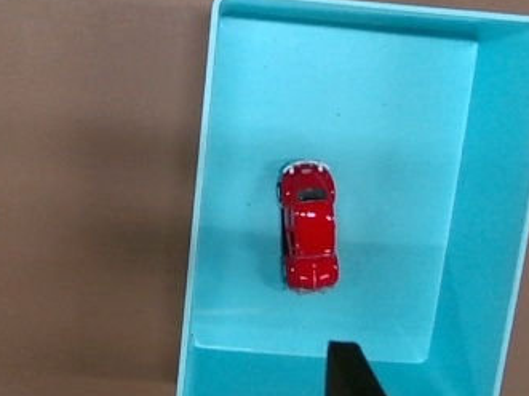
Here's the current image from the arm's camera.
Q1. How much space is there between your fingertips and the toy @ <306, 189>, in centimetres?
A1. 35

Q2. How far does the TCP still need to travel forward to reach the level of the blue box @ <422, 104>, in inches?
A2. 15

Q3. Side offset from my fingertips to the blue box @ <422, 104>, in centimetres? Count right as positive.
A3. 21

